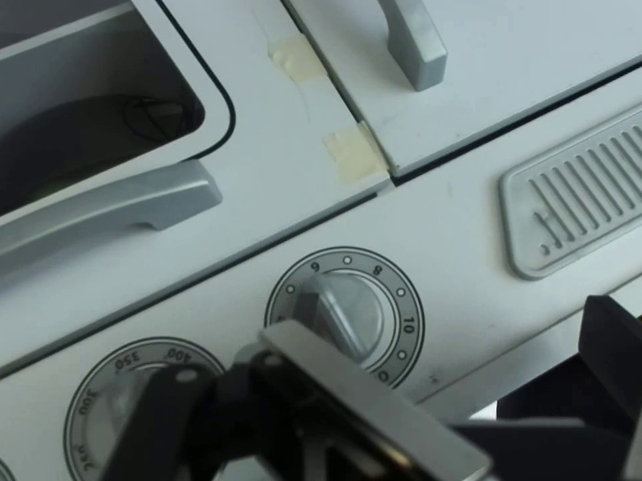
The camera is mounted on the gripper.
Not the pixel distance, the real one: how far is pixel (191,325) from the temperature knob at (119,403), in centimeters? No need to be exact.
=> approx. 3 cm
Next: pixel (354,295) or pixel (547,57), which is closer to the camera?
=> pixel (354,295)
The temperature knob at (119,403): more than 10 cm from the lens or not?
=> yep
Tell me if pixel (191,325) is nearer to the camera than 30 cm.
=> yep
